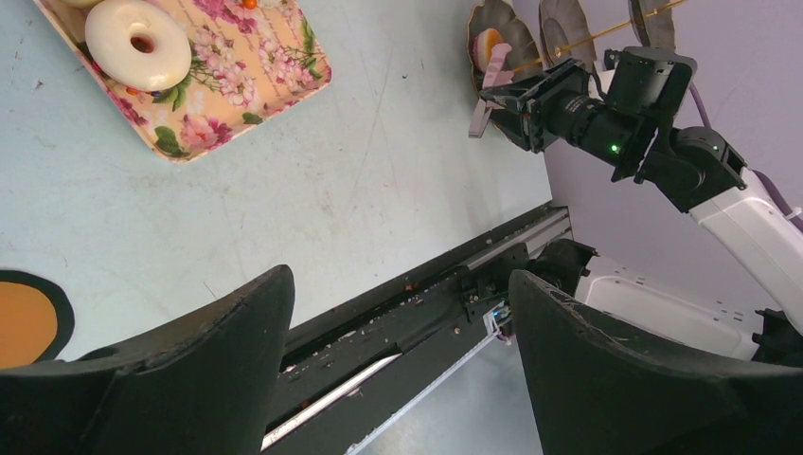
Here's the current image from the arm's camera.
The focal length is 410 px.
> After going 6 inches forward, am I still short of the white donut seen at x=124, y=21?
Yes
> After going 8.2 inches forward, am I still short of the floral tray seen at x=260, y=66?
Yes
> Which way to the floral tray from the tool tip, left or right?
Left
> is the white donut seen at x=124, y=21 more right than the gripper fingers
No
